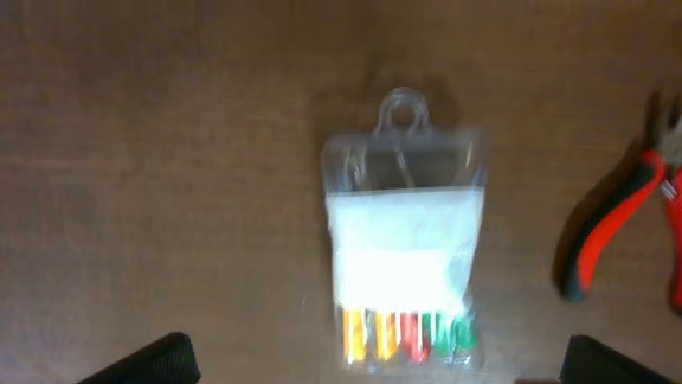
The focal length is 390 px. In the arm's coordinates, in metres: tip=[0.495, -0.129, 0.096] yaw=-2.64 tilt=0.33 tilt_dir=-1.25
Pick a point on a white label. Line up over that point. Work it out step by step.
White label: pixel (405, 256)
Going straight down, the gripper lands at: (365, 278)
Error right in the picture ≈ 0.016 m
Error up in the picture ≈ 0.009 m
Picture right, in the arm's axes = (cos(yaw), sin(yaw)) = (cos(-2.64), sin(-2.64)) = (-0.877, -0.481)
Picture up, in the arm's axes = (-sin(yaw), cos(yaw)) = (0.481, -0.877)
Move = error right × picture right + error up × picture up = 0.016 × (-0.877, -0.481) + 0.009 × (0.481, -0.877) = (-0.010, -0.016) m
New position = tip + move = (0.495, -0.129) + (-0.010, -0.016) = (0.485, -0.145) m
Length of the move = √((-0.010)² + (-0.016)²) = 0.019 m
Lined up before moving (within 0.02 m)? 0.019 < 0.02, so yes
